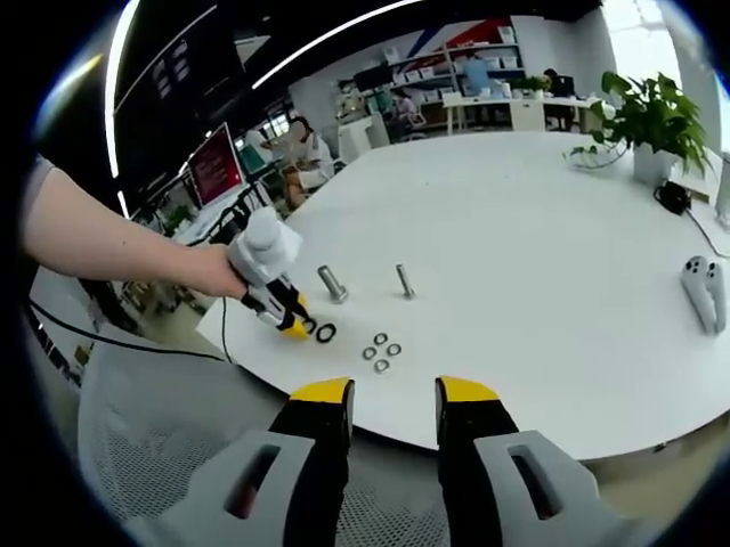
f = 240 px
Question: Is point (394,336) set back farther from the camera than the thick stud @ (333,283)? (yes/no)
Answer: No

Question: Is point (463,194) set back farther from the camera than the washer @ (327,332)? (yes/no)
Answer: Yes

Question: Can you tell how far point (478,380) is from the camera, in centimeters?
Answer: 23.0cm

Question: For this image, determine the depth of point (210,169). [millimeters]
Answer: 659mm

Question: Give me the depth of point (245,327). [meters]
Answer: 0.426m

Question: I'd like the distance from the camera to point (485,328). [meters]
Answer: 0.274m

